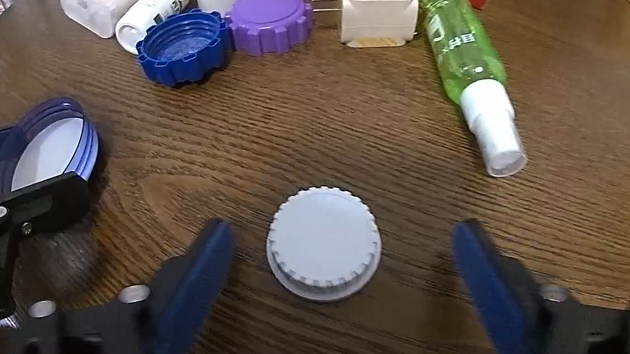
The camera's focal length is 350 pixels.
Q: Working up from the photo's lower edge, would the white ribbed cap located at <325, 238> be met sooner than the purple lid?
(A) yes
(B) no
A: A
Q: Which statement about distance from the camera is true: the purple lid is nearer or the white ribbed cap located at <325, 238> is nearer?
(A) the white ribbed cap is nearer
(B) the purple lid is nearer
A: A
